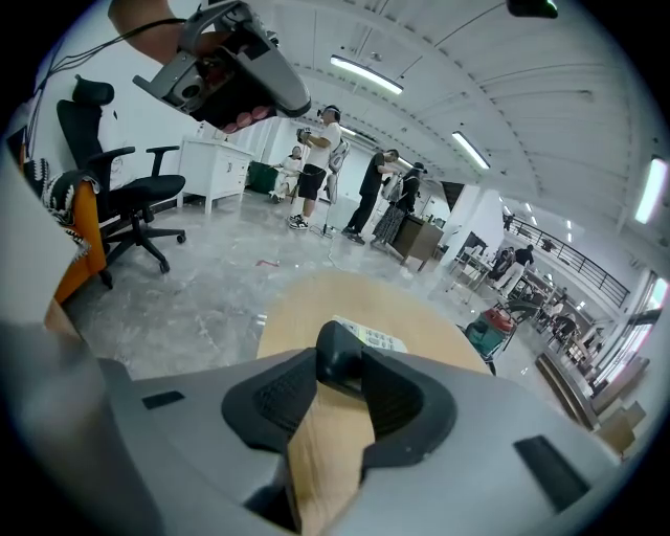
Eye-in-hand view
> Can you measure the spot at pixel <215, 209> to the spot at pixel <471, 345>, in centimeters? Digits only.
247.6
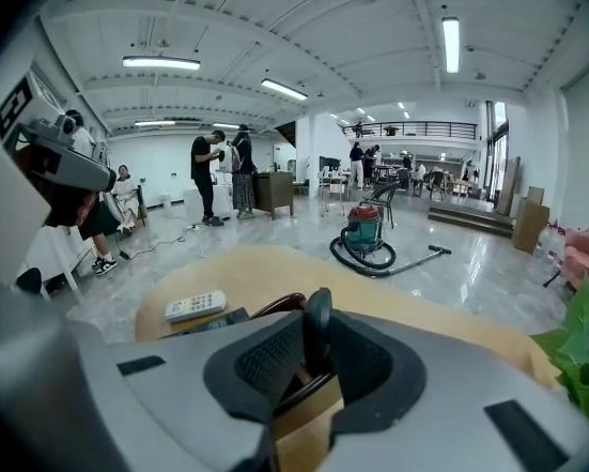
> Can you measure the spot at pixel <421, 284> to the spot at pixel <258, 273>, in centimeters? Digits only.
116.2
